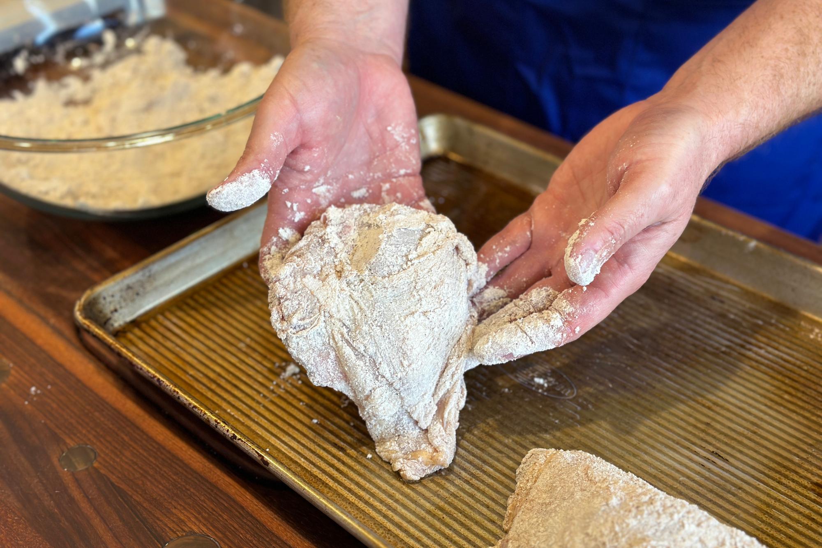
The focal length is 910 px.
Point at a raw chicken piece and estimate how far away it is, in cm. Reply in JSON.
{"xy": [384, 322], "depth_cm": 45.8}
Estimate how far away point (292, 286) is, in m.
0.47
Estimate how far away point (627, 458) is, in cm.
46.5
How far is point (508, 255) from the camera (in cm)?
51.4
